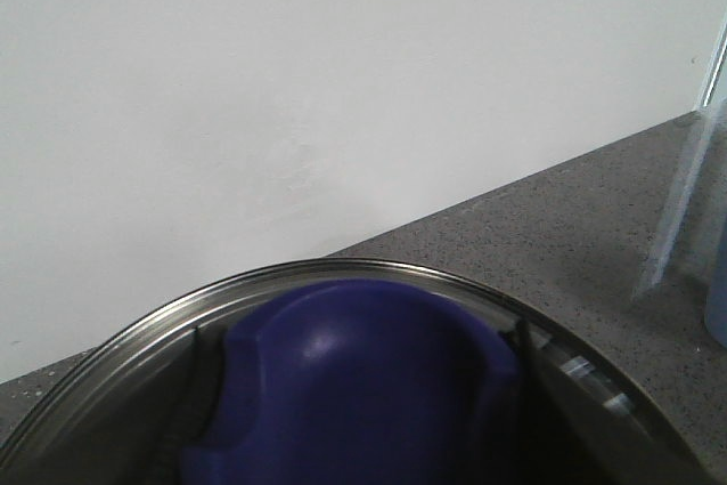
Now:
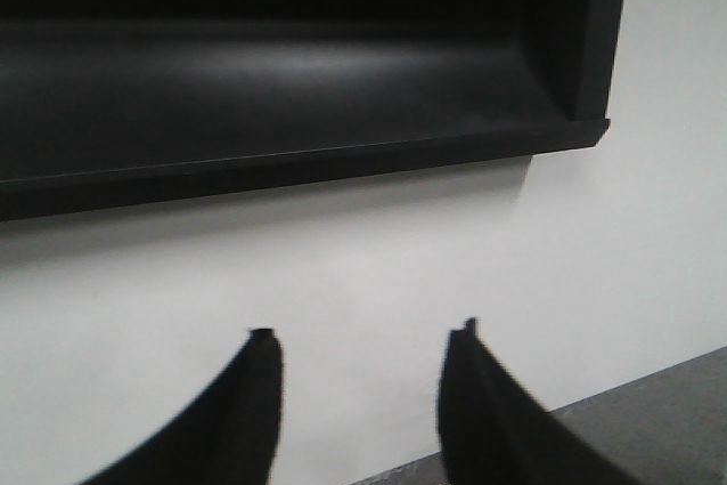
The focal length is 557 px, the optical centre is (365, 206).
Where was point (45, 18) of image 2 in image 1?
out of view
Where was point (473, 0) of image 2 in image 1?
out of view
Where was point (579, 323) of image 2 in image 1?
[497, 93]
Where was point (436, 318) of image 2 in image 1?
[303, 82]
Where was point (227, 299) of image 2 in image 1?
out of view
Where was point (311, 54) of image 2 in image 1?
out of view
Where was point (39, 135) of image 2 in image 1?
out of view
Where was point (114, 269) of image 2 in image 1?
out of view
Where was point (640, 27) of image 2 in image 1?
out of view
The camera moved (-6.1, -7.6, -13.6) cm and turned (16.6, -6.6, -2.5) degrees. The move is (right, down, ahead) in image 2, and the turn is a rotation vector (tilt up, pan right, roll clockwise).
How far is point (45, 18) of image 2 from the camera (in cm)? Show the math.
Same point in image 1: out of view, so can't triangulate
Depth: about 30.5 cm
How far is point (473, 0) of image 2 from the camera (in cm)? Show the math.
Same point in image 1: out of view, so can't triangulate
Depth: about 41.9 cm
